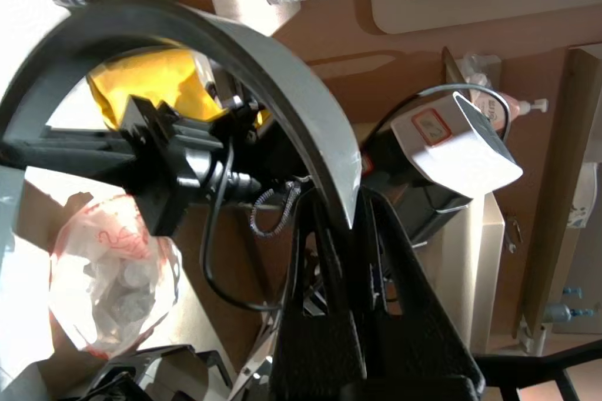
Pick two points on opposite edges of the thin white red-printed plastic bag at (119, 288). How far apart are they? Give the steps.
Actual size ≈ 25.6 cm
Edge pixels: (63, 227), (154, 326)
Apparent size = √((154 - 63)² + (326 - 227)²) = 134 px
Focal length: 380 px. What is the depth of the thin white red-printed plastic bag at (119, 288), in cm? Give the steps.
Distance = focal length × actual size / apparent size = 380 × 25.6 / 134 = 72.6 cm
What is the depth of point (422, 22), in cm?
94.0
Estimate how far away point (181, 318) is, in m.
1.077
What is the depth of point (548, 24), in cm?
91.6
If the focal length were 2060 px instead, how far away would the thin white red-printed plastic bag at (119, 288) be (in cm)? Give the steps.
Distance = focal length × actual size / apparent size = 2060 × 25.6 / 134 = 393.6 cm
